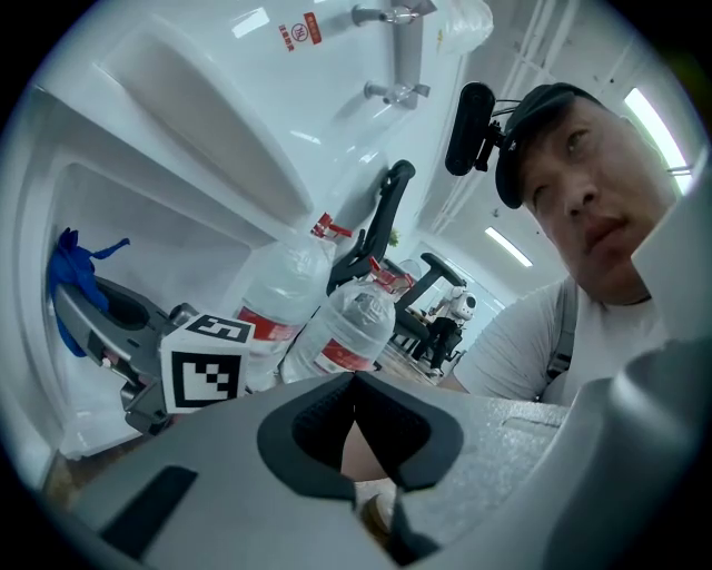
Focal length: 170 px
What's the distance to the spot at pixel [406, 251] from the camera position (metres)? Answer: 3.90 meters
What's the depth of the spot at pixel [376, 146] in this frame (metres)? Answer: 0.23 meters
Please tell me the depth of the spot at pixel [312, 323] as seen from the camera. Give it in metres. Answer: 0.51 meters
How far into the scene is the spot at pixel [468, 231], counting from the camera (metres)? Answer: 3.44 meters
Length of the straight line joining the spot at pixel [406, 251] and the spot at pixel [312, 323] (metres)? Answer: 3.76 meters
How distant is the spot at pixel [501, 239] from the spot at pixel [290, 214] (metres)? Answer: 4.36 meters
